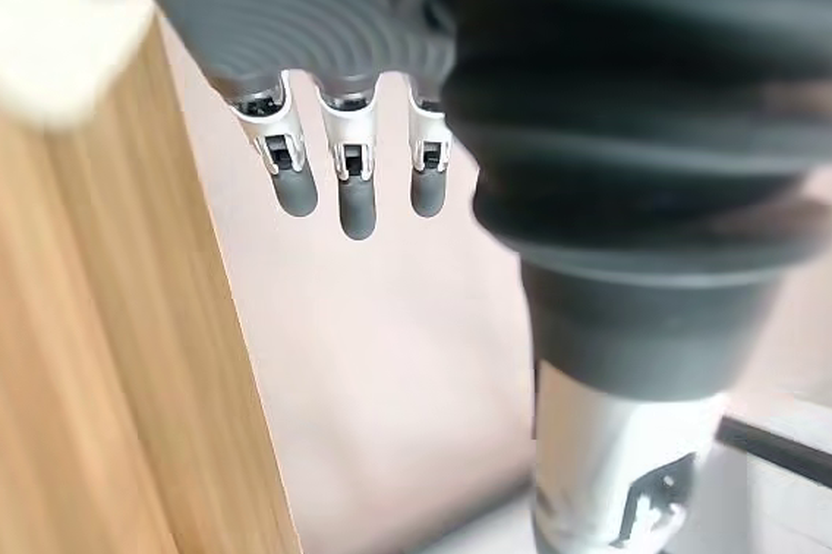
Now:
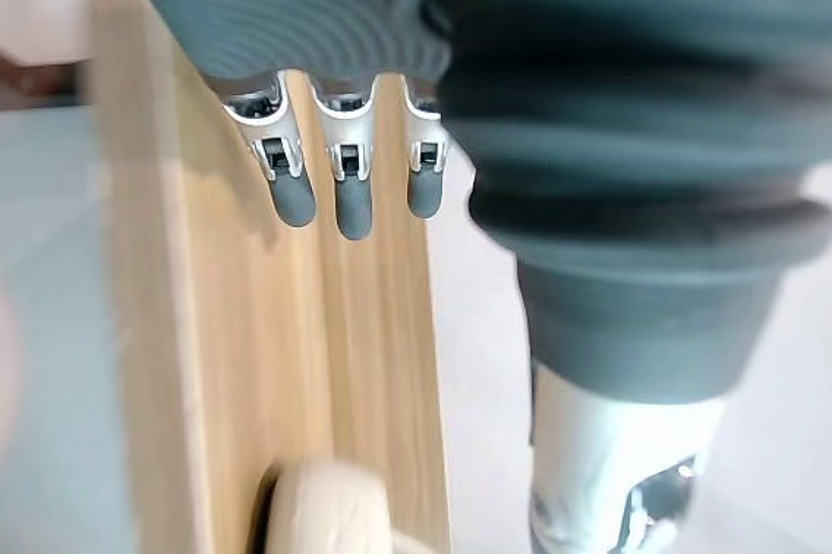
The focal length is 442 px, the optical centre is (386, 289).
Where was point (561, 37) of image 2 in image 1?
on the gripper
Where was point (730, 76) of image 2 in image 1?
on the gripper
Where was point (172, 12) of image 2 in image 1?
on the gripper
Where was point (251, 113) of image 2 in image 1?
on the gripper
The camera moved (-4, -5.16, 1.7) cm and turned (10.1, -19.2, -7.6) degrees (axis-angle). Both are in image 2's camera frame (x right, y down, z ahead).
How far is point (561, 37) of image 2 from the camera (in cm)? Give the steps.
In image 1: it moves with the camera, so can't triangulate
Depth ≈ 4.3 cm
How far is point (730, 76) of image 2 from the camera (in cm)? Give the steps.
In image 1: it moves with the camera, so can't triangulate
Depth ≈ 4.2 cm
